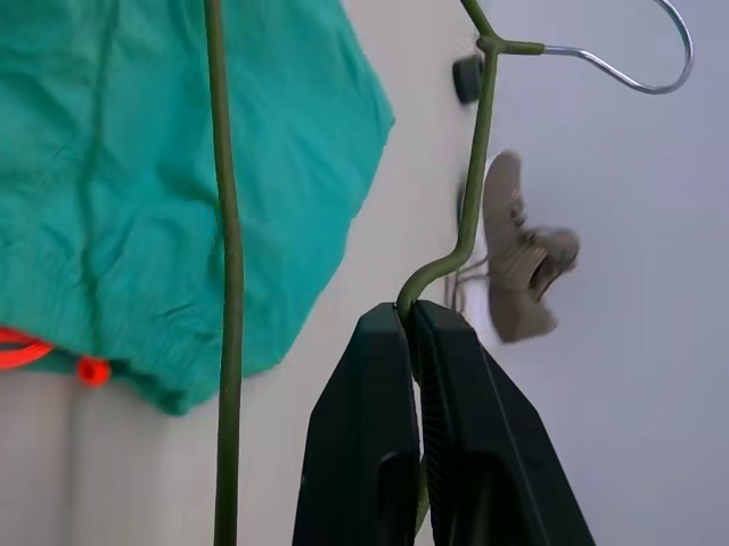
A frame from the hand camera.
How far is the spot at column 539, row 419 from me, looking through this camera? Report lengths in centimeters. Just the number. 7
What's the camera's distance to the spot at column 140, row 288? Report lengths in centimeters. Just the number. 17
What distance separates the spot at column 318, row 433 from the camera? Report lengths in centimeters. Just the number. 6
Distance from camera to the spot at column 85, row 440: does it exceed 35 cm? no
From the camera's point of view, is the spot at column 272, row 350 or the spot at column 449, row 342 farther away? spot at column 272, row 350
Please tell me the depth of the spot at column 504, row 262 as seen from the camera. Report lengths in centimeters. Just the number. 54
